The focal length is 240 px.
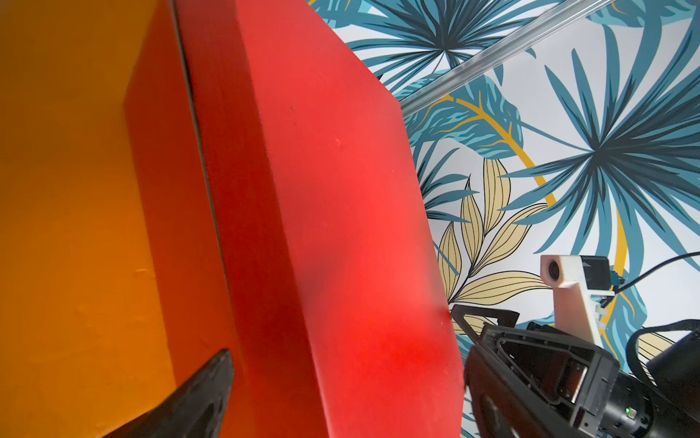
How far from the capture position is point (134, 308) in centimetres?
17.1

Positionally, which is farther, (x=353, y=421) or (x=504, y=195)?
(x=504, y=195)

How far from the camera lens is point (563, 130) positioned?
497 millimetres

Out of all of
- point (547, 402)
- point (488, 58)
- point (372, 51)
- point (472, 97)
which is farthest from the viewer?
point (472, 97)

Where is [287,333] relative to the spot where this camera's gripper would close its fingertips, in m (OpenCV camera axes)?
(-0.026, -0.006, 0.006)

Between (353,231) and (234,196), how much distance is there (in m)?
0.068

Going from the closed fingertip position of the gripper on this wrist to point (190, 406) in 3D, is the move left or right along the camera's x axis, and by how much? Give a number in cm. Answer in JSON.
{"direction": "left", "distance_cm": 4.6}

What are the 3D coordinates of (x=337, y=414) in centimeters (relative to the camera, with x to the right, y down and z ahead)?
(-0.5, 7.6, 10.2)

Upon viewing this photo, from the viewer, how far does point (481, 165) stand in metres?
0.594

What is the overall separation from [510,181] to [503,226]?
9.9 cm

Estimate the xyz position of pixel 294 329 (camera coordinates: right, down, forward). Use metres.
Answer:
(-0.022, 0.042, 0.100)

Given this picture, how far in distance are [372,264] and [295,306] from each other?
6.9 cm

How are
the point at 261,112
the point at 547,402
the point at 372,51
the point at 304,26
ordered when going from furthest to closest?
the point at 372,51 > the point at 547,402 > the point at 304,26 > the point at 261,112

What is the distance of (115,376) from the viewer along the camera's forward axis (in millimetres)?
157

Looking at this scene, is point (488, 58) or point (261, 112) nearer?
point (261, 112)

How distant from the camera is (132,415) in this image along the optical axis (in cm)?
15.9

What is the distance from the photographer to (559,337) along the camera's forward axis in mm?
204

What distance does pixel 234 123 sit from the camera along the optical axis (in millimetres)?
108

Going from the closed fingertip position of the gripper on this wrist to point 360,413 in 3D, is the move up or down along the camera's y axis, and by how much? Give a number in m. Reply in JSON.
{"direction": "down", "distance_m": 0.035}

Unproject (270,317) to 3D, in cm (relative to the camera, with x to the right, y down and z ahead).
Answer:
(-3.4, 4.0, 10.5)

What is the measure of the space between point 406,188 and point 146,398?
261 millimetres

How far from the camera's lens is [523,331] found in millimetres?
212

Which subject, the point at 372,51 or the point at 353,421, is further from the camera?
the point at 372,51

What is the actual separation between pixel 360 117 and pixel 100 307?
218 mm

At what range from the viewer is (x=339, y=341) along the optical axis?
0.114 meters

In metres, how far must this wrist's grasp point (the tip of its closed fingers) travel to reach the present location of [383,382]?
0.058

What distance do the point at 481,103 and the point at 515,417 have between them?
65.6 centimetres
